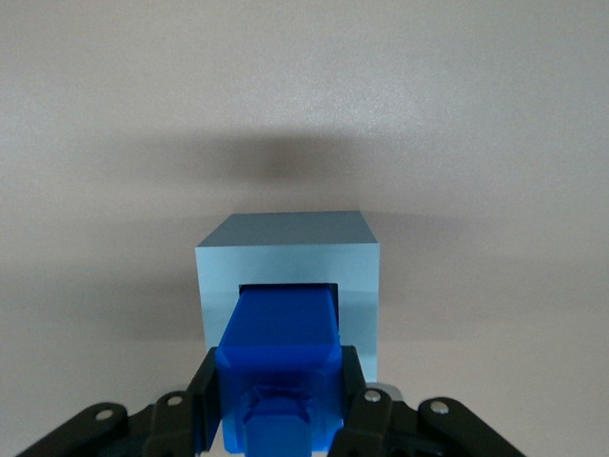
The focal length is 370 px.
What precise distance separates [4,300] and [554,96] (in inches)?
16.26

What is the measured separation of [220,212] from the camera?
0.255 m

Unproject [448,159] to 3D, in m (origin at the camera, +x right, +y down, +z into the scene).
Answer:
(0.094, -0.047, 0.245)

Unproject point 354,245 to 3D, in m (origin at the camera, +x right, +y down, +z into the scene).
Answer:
(0.022, 0.008, 0.178)

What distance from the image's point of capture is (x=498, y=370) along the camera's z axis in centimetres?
28.1

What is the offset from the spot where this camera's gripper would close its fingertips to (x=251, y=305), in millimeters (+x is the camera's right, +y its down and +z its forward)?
(-16, -19, 12)

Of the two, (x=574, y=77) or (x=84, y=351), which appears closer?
(x=574, y=77)

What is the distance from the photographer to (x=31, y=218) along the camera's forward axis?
25.8 centimetres

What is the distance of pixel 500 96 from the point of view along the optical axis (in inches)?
9.25

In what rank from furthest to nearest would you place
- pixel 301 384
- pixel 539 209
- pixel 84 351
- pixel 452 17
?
pixel 84 351 > pixel 539 209 > pixel 452 17 > pixel 301 384

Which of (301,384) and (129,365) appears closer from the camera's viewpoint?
(301,384)

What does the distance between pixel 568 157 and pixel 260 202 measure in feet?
0.689

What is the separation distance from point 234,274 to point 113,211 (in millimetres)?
128

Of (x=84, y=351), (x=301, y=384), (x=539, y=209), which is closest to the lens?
(x=301, y=384)

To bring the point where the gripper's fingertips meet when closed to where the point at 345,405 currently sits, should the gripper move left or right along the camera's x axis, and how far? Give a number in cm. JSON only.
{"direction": "right", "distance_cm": 2.2}

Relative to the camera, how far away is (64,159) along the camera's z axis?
24.8 centimetres

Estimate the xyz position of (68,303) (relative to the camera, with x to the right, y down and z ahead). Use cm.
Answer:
(-18.1, 5.6, 27.2)

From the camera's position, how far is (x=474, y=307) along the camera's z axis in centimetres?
26.9

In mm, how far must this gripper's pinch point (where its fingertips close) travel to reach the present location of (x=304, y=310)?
20

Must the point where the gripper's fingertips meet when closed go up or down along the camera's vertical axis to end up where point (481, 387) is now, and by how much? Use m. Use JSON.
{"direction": "down", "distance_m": 0.071}

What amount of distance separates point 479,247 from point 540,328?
83 millimetres

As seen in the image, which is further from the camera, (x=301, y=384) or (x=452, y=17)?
(x=452, y=17)

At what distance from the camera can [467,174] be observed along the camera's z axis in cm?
24.7

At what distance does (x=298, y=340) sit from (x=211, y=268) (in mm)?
69

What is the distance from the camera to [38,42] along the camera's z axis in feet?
0.758

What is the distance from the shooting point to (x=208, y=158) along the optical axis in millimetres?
247

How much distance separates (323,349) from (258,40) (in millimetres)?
193
